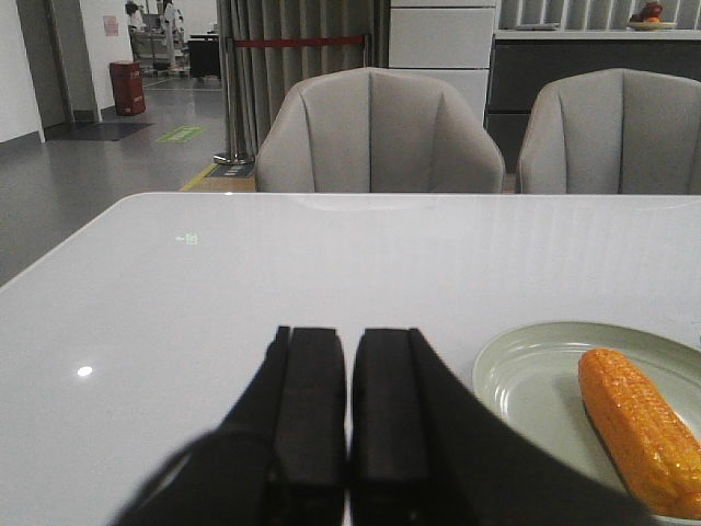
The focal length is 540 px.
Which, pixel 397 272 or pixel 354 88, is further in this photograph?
pixel 354 88

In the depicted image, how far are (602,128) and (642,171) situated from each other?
0.122 m

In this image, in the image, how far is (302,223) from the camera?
0.750 m

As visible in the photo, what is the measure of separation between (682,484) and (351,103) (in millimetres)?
963

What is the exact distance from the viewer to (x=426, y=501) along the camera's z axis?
7.4 cm

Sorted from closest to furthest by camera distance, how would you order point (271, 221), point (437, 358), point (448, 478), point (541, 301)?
point (448, 478)
point (437, 358)
point (541, 301)
point (271, 221)

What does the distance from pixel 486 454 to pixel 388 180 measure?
43.10 inches

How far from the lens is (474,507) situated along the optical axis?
0.193 ft

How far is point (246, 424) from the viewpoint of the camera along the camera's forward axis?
0.078 meters

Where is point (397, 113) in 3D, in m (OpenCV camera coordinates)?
(0.096, -0.263, 1.130)

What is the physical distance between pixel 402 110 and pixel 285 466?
1101 millimetres

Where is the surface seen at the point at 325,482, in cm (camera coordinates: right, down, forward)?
(-0.3, 3.2, 7.0)

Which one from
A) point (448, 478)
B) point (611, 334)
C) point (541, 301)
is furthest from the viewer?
point (541, 301)

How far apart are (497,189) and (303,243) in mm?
510

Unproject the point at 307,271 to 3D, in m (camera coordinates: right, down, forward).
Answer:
(-0.050, 0.037, 0.609)

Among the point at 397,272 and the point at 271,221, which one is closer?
the point at 397,272

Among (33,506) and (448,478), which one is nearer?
(448,478)

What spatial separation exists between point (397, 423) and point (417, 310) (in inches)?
17.59

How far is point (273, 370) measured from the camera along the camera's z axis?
94mm

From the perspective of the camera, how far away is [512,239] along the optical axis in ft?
2.279

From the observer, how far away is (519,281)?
22.93 inches

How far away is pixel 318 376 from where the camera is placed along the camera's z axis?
0.092 metres

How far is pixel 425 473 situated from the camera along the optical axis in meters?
0.074
